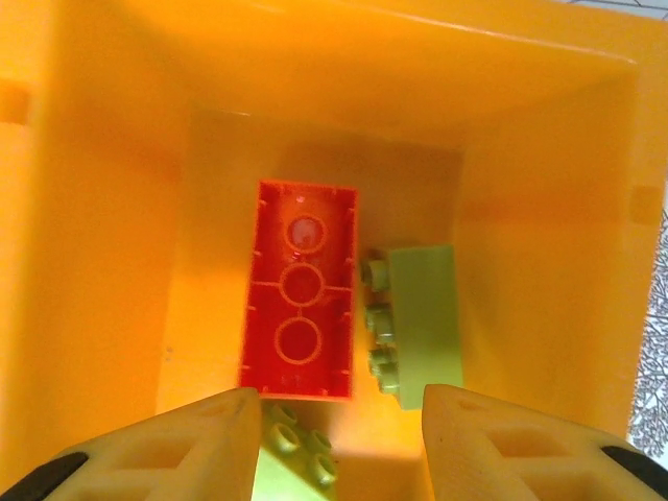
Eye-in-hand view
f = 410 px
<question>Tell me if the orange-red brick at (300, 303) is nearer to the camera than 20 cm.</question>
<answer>yes</answer>
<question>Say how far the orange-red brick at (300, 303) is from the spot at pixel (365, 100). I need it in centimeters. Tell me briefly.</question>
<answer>From the orange-red brick at (300, 303) to the spot at pixel (365, 100) it is 5.8 cm.</answer>
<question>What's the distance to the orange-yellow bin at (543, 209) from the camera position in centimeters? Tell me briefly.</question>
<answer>In this image, the depth of the orange-yellow bin at (543, 209) is roughly 9.8 cm.</answer>
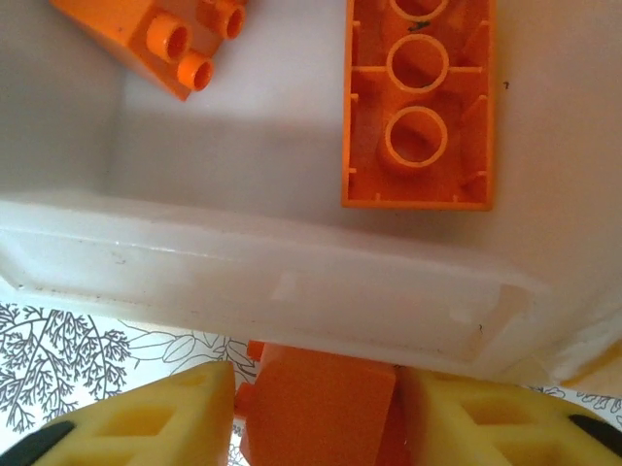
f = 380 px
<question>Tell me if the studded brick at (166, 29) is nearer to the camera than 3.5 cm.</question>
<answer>no</answer>
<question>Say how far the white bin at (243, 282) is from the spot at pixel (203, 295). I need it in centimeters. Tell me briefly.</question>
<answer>From the white bin at (243, 282) to the spot at pixel (203, 295) it is 0.9 cm.</answer>
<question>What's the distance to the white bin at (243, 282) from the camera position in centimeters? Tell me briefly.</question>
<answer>In this image, the depth of the white bin at (243, 282) is roughly 6.6 cm.</answer>
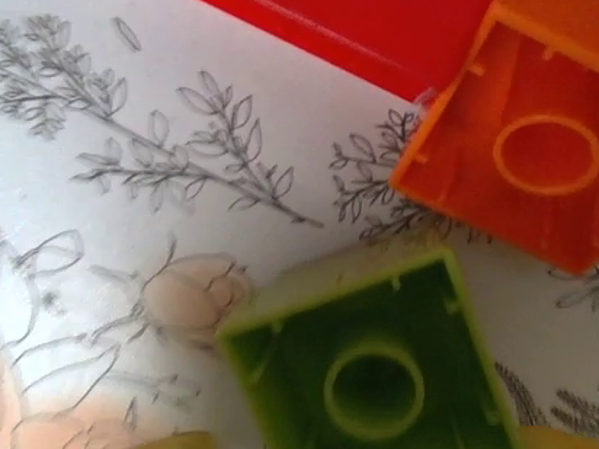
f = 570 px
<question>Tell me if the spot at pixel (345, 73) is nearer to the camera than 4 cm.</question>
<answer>no</answer>
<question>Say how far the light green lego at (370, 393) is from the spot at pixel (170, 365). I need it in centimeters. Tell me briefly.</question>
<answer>From the light green lego at (370, 393) to the spot at pixel (170, 365) it is 3.7 cm.</answer>
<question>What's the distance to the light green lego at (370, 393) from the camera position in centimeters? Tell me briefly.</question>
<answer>In this image, the depth of the light green lego at (370, 393) is roughly 8.3 cm.</answer>
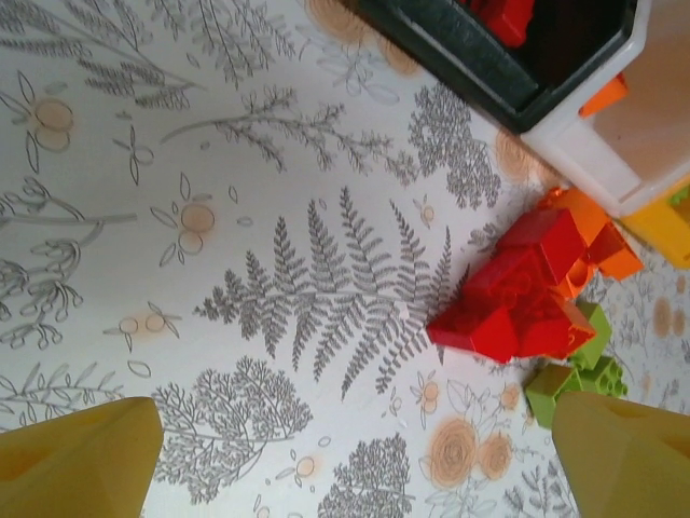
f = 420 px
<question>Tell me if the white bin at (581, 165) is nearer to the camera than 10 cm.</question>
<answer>no</answer>
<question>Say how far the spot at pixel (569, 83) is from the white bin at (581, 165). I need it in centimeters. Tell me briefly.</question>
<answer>From the spot at pixel (569, 83) to the white bin at (581, 165) it is 6.2 cm.</answer>
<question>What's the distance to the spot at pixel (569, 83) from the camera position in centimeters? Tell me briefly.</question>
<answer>In this image, the depth of the spot at pixel (569, 83) is roughly 21.7 cm.</answer>
